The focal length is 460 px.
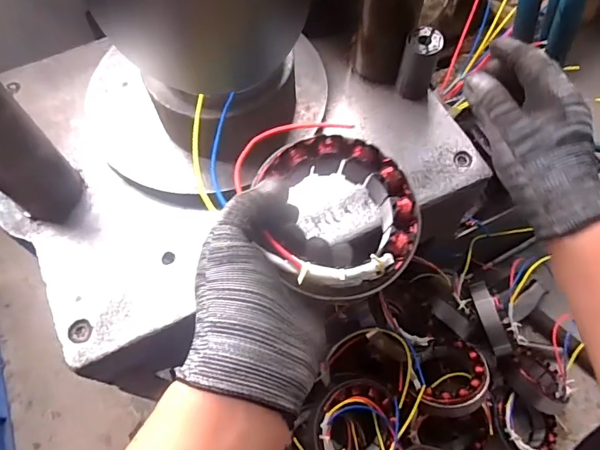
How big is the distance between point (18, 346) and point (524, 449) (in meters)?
0.884

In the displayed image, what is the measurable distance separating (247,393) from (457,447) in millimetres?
556

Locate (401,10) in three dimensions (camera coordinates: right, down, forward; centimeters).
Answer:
(10.1, -21.3, 46.2)

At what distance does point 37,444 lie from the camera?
0.789 m

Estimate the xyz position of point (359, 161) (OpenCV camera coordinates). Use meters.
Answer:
(0.043, -0.045, 0.330)

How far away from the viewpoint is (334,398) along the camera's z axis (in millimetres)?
585

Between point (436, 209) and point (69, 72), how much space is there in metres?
0.485

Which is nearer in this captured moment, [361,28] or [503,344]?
[361,28]

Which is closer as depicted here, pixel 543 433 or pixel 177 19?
pixel 177 19

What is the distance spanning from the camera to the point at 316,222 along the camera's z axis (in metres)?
0.475

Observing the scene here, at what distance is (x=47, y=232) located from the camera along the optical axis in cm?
47.8

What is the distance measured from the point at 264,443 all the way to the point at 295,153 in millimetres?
186

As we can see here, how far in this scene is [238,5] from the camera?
1.254ft

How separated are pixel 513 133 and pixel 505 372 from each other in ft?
1.802

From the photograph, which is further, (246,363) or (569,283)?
(569,283)

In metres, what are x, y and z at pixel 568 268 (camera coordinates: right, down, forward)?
(0.200, 0.033, 0.347)

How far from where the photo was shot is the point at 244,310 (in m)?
0.245

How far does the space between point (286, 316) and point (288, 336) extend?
0.036ft

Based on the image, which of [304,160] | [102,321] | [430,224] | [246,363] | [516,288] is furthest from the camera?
[516,288]

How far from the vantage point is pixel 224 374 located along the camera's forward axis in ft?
0.773

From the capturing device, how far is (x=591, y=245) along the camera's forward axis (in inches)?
12.70

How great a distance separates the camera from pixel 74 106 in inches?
21.33

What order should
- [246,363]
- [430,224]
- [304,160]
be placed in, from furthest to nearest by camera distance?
[430,224]
[304,160]
[246,363]
